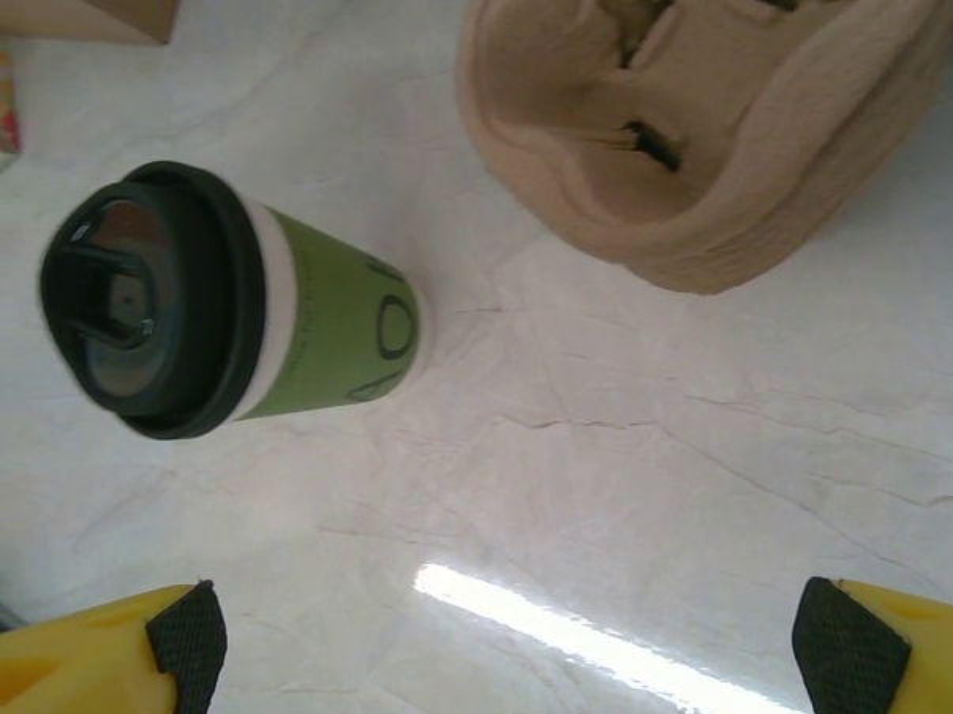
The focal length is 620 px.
Prompt: Project the centers of the black lid and the brown pulp cup carrier onto the image's horizontal axis. Which end of the resulting interval, right or left, comes from the brown pulp cup carrier? Return JSON.
Response: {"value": "right"}

Prompt: After rotating the photo 90 degrees counterclockwise, is the black lid higher or lower than the brown pulp cup carrier? Return JSON.
Response: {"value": "lower"}

